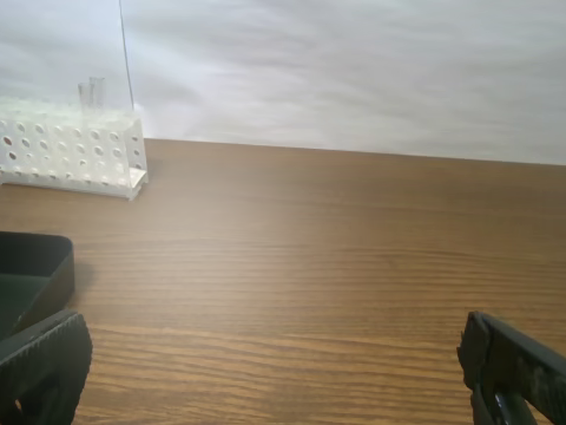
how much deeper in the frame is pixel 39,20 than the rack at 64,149 9.8 centimetres
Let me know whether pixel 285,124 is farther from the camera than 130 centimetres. nope
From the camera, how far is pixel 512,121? 62.4 centimetres
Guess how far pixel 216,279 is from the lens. 36.0 centimetres
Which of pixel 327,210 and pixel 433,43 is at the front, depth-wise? pixel 327,210
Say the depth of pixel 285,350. 29.9 centimetres
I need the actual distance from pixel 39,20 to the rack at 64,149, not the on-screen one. 23.8 centimetres
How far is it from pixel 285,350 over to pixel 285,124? 40.5 centimetres
